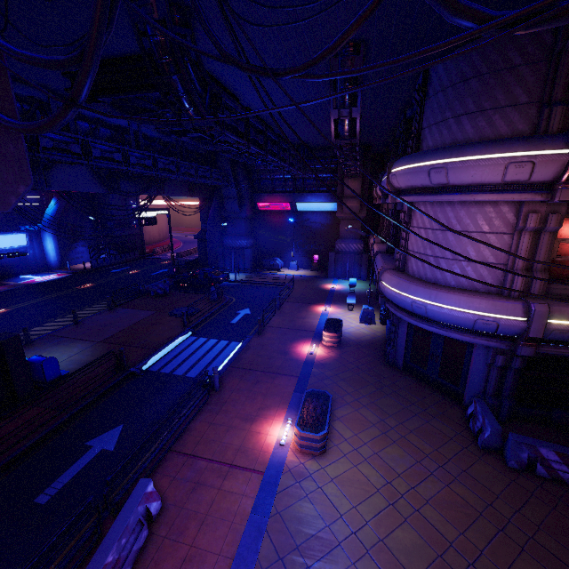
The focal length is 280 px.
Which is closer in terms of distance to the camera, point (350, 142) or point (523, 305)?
point (523, 305)

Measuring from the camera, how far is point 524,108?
324 inches

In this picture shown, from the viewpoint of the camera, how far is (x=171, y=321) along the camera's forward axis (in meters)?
19.2

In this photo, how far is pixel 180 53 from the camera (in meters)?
7.38

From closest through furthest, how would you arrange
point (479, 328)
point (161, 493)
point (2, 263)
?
point (161, 493) < point (479, 328) < point (2, 263)

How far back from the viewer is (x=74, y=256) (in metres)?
36.8

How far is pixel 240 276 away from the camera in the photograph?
3138 centimetres

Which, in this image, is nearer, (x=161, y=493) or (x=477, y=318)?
(x=161, y=493)

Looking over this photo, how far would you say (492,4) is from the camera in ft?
24.8

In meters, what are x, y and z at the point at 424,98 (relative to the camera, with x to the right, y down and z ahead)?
(5.32, -7.07, 10.80)

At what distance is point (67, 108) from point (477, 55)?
1105cm

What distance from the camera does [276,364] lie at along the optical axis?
14055mm

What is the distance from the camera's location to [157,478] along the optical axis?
8164 mm

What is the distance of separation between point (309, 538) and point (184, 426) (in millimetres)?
5343

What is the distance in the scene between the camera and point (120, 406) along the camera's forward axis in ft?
37.2

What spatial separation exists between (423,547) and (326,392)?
15.8ft

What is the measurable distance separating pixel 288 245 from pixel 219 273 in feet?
35.0

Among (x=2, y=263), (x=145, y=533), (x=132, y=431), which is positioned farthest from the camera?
(x=2, y=263)

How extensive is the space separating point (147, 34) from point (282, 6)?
15.5 feet

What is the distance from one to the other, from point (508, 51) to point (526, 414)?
39.1 feet

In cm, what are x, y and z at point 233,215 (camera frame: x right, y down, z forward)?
(-575, -775, 3200)

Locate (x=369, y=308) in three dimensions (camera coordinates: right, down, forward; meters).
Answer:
(5.58, 1.55, 18.70)

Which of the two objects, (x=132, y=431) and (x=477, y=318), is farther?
(x=132, y=431)
